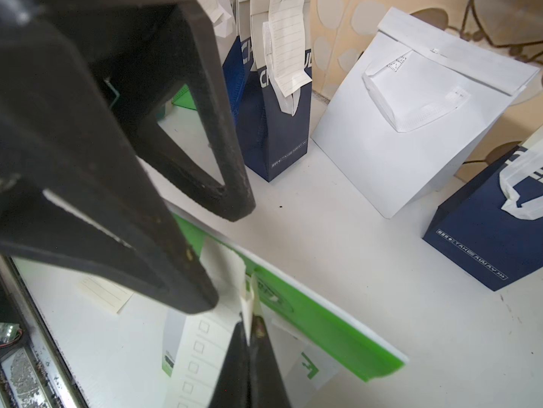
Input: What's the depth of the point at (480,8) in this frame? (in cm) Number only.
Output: 46.5
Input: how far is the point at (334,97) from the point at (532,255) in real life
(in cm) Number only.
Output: 37.1
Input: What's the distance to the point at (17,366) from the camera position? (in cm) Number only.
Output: 26.4
